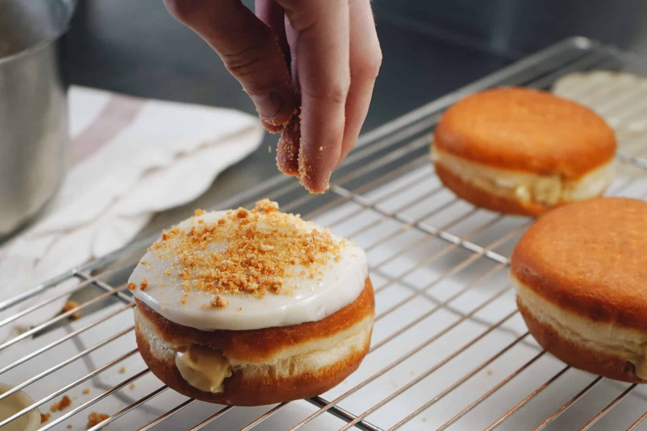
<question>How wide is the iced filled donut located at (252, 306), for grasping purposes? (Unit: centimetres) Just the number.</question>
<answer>8.8</answer>
